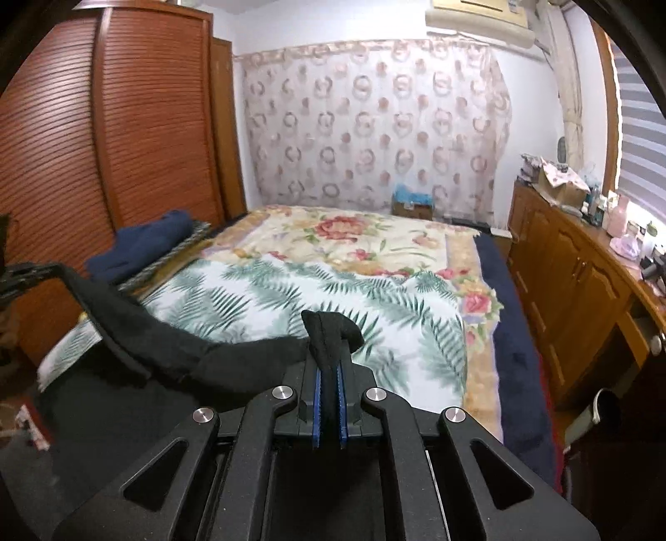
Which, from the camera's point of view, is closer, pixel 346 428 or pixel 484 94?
pixel 346 428

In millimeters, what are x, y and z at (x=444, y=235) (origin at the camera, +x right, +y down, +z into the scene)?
(618, -211, 1219)

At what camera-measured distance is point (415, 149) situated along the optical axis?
174.1cm

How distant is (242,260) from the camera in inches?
41.08

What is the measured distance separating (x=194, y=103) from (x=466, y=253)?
5.185 ft

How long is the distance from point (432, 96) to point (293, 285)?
6.278ft

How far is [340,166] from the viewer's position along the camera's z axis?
6.562 ft

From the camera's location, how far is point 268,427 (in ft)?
0.191

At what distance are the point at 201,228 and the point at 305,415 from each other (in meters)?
0.560

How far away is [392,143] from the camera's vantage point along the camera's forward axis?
1780 mm

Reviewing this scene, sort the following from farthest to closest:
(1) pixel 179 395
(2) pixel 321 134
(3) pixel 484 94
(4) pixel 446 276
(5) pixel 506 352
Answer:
(2) pixel 321 134 > (3) pixel 484 94 > (4) pixel 446 276 > (5) pixel 506 352 > (1) pixel 179 395

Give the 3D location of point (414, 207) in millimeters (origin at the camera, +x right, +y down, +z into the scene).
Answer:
(659, -514, 1774)

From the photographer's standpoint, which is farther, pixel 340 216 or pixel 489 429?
pixel 340 216

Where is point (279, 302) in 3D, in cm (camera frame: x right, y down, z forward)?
(-7.2, 4.1, 40.0)

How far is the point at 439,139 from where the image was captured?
5.341 feet

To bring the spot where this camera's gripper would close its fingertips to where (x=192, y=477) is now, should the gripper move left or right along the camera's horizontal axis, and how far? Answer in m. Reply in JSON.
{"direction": "left", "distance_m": 0.031}

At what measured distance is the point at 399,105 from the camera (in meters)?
1.594

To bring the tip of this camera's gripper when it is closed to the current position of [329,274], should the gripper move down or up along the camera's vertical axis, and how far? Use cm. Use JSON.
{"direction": "up", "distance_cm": 4.6}

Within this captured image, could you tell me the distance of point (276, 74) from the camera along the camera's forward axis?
1.676 metres

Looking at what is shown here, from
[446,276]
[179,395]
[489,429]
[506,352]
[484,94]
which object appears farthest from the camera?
[484,94]

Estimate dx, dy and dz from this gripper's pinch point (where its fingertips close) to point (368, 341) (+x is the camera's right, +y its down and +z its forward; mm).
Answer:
(55, 47, 193)

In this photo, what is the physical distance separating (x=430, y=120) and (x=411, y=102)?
0.674 ft

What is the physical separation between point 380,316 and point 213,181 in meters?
1.359

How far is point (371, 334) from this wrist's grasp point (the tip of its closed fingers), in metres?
0.215

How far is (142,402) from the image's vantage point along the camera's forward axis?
15.2cm

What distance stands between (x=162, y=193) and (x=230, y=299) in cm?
96.2
